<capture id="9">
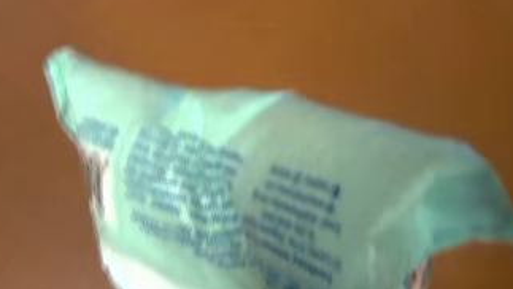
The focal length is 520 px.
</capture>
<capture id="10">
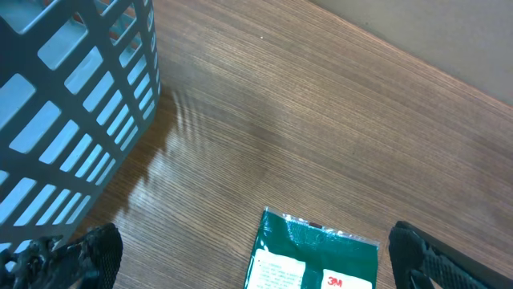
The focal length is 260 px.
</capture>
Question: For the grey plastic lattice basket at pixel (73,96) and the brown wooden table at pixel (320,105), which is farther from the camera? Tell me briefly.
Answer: The brown wooden table, I'd say.

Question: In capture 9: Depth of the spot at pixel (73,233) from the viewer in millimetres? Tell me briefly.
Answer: 259 mm from the camera.

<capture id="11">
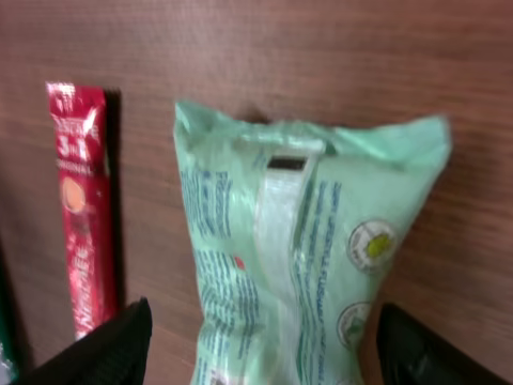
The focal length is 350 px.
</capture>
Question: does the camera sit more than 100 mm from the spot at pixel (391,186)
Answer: no

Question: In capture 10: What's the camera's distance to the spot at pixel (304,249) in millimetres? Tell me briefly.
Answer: About 277 mm.

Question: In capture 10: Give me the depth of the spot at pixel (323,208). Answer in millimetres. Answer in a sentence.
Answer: The spot at pixel (323,208) sits about 305 mm away.

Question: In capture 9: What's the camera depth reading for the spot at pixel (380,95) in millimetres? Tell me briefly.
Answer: 268 mm, roughly.

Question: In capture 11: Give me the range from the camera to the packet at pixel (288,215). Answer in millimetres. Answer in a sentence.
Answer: That's 88 mm.

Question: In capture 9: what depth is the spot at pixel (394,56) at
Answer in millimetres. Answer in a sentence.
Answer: The depth is 263 mm.

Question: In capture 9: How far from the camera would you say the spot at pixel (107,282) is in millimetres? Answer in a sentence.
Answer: I'd estimate 270 mm.

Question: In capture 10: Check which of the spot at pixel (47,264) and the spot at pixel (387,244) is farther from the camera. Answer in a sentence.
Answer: That would be the spot at pixel (387,244).

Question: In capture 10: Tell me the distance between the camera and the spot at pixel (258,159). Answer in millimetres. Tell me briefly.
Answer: Around 313 mm.

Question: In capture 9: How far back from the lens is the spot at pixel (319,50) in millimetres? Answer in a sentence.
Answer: Its depth is about 255 mm.

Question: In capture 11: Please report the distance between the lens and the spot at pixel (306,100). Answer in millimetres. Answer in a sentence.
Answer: It's roughly 116 mm from the lens.

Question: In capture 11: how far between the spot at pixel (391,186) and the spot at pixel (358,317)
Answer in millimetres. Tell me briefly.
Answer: Close to 35 mm.

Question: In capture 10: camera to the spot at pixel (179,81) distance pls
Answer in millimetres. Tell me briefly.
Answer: Depth: 334 mm.

